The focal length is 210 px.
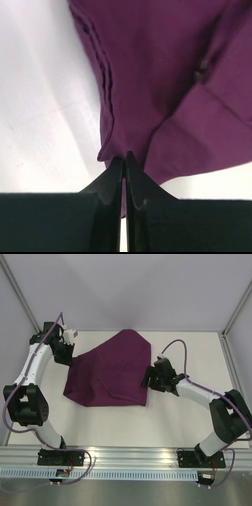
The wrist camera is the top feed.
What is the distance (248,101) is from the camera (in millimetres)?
252

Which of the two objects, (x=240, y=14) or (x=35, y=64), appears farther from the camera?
(x=35, y=64)

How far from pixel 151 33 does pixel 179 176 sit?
20.1cm

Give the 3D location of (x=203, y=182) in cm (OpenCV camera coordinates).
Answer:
(13.3, 9.8, 35.0)

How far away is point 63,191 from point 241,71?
0.306 m

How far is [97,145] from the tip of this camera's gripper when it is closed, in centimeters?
16.5

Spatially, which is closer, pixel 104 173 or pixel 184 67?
pixel 104 173

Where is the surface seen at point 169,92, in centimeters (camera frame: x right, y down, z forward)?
(5.6, -4.3, 26.7)

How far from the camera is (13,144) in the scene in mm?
296

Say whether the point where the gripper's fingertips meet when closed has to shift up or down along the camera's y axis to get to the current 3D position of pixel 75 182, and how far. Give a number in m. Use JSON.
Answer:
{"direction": "down", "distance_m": 0.070}

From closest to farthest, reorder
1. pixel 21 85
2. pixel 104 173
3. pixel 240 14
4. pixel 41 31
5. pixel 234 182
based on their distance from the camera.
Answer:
pixel 104 173 < pixel 240 14 < pixel 41 31 < pixel 21 85 < pixel 234 182

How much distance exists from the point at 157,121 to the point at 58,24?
0.572 feet

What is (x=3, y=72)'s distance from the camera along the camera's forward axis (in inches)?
10.22

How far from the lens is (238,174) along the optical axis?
35.0cm

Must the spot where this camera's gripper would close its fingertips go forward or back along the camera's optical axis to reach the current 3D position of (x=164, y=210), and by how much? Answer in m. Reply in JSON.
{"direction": "back", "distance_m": 0.117}

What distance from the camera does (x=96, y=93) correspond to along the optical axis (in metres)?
0.280

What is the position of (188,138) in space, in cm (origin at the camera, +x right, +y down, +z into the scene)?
(8.6, 1.7, 28.1)

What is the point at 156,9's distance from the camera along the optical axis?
22.9cm

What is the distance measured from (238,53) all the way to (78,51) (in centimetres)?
19.0

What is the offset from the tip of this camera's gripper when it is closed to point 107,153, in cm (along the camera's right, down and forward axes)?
(-1.1, -0.3, -0.9)

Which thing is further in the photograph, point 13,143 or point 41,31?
point 13,143

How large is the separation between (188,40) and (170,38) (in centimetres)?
2.2

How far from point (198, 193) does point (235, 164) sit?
3.95 inches

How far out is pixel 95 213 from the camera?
35 millimetres

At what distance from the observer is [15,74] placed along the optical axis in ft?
0.859

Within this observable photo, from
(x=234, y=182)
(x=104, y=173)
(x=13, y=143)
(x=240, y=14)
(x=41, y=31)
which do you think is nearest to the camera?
(x=104, y=173)

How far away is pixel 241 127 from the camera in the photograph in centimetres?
26.8
